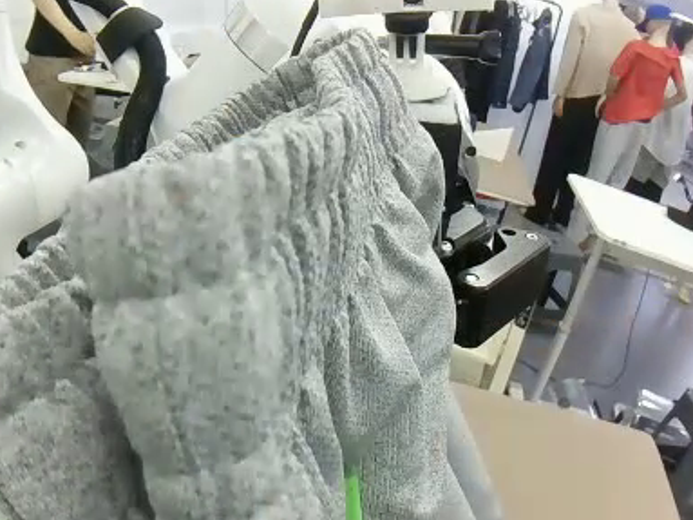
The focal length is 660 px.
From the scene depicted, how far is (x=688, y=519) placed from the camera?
1865 millimetres

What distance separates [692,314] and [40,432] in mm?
3884

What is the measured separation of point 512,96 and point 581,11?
2.310 ft

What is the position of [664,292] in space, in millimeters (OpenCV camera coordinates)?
(1900, 154, 3600)

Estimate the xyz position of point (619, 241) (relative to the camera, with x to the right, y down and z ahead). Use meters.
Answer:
(0.712, -0.060, 1.614)

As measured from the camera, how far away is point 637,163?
150.34 inches

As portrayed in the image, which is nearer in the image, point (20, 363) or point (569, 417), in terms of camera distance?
point (20, 363)

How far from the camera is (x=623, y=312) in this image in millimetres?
3187

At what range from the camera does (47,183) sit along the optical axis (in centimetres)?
64.9

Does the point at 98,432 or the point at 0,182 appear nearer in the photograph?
the point at 98,432

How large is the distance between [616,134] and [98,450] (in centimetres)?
388.6

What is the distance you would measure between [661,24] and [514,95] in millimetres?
1001

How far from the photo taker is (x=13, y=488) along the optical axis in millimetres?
65

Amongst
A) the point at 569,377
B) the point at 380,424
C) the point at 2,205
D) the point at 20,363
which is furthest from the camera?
the point at 569,377

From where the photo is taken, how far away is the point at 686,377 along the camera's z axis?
2.695 m

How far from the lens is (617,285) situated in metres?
3.498

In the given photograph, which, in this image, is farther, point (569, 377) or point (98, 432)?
point (569, 377)

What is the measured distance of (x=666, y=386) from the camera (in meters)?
2.570

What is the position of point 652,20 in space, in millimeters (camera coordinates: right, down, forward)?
(1696, -1366, 3231)

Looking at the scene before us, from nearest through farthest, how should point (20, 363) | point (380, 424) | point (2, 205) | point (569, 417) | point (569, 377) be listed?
1. point (20, 363)
2. point (380, 424)
3. point (2, 205)
4. point (569, 417)
5. point (569, 377)

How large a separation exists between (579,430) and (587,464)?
71 mm

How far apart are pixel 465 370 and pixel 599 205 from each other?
63.7 centimetres

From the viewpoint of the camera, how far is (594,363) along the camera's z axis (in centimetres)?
262.6
